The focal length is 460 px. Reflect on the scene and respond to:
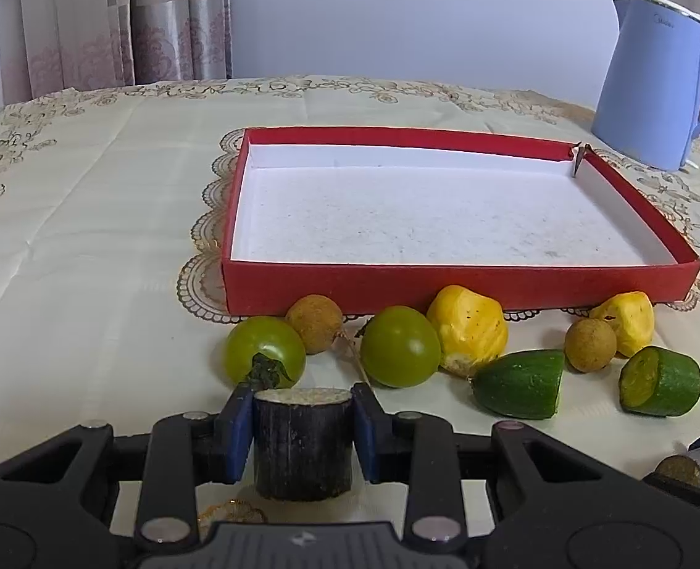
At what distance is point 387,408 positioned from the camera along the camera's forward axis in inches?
7.60

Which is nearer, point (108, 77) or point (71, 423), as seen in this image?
point (71, 423)

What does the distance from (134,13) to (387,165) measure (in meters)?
0.727

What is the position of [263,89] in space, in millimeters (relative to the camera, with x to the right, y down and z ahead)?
(-107, -252, 550)

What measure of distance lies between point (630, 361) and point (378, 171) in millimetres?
246

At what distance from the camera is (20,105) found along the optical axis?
505mm

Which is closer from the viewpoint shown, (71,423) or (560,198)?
(71,423)

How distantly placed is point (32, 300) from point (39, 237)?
0.233ft

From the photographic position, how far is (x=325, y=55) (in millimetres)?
1167

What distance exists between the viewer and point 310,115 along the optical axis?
1.568 ft

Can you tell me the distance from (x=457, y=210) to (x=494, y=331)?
14.3cm

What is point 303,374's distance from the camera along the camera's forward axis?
8.04 inches

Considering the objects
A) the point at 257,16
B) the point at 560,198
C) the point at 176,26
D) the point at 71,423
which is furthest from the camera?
the point at 257,16

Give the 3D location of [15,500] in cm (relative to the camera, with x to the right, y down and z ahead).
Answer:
(-5.3, 3.6, 5.4)

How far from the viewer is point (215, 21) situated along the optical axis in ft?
3.334

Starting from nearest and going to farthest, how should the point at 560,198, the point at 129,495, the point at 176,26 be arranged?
the point at 129,495, the point at 560,198, the point at 176,26

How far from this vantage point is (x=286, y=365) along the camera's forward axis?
0.180 meters

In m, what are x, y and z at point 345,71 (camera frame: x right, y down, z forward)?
(-0.001, -0.587, 1.180)

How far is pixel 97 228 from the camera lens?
0.924ft

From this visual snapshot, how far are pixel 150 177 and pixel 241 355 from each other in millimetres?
235

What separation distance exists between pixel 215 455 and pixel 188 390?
0.347 ft

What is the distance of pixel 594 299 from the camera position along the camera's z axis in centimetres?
25.0

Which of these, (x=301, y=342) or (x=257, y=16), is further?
(x=257, y=16)
